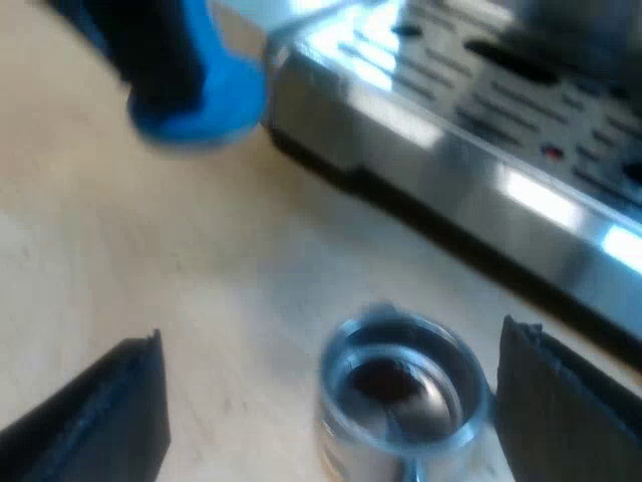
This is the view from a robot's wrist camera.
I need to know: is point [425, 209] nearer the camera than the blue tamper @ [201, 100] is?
No.
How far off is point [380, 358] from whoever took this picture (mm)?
244 mm.
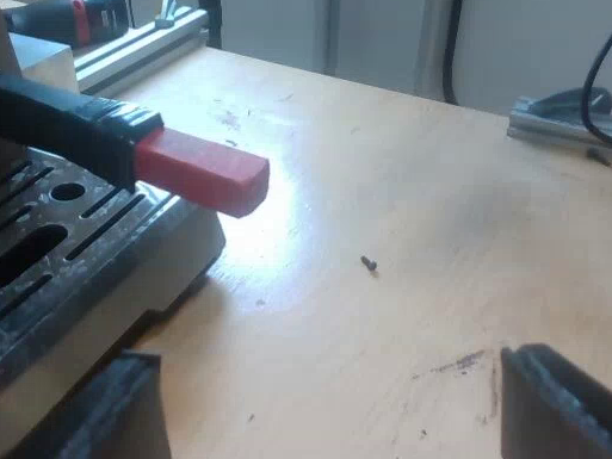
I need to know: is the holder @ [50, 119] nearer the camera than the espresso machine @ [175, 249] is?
Yes.
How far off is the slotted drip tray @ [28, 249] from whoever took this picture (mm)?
380 mm.
